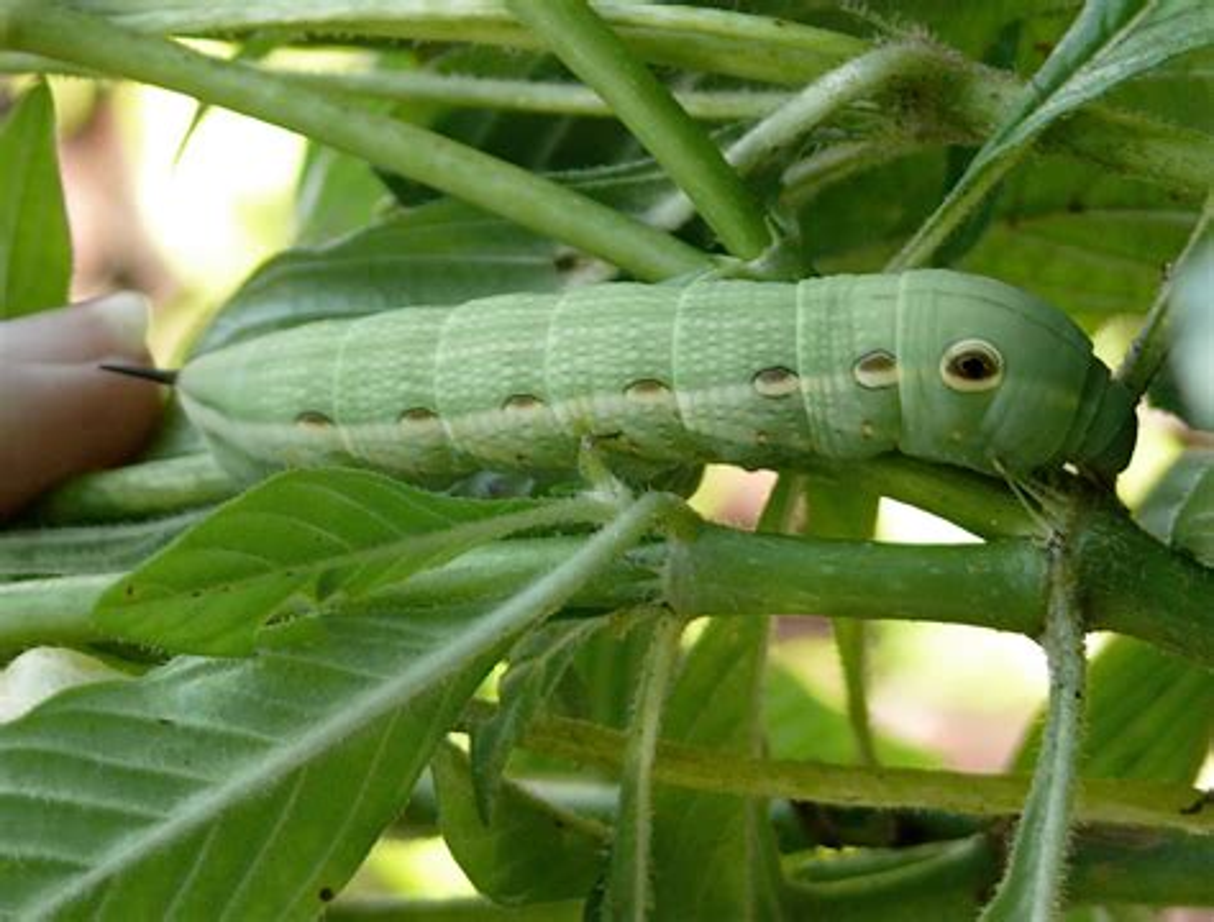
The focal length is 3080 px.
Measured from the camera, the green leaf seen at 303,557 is 22 cm away.
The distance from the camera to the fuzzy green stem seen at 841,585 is 22 cm.
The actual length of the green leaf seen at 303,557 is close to 4 cm.
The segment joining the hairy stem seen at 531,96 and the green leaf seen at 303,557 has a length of 7 cm.
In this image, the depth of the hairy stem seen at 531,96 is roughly 28 cm.
